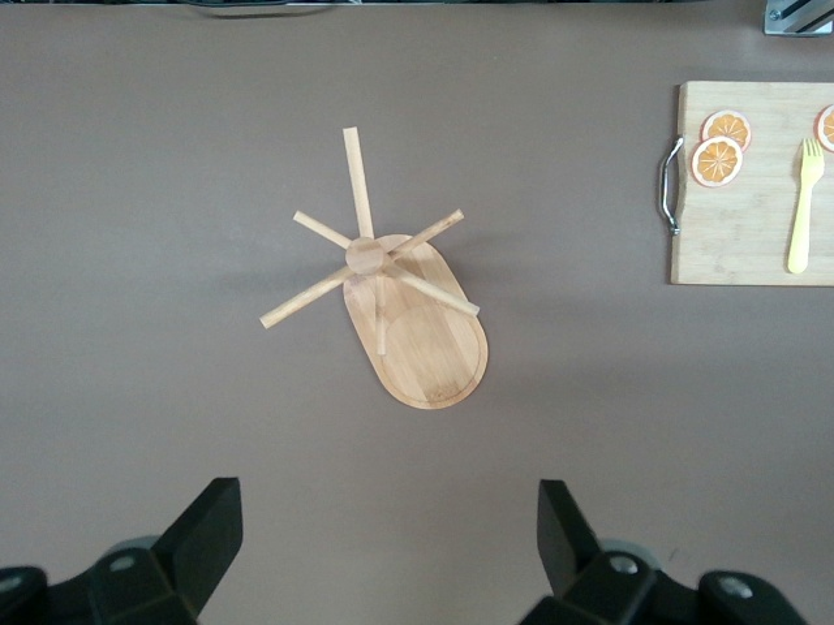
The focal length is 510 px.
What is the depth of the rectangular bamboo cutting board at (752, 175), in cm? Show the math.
Physical size ~ 23.8 cm
Opposite edges: (752, 82), (752, 284)
Apparent size = 284 - 82 = 202 px
Depth = focal length * physical size / apparent size = 510 * 23.8 / 202 = 60.1 cm
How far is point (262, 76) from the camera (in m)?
0.592
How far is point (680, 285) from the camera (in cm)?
62.2
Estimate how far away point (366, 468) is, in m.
0.632
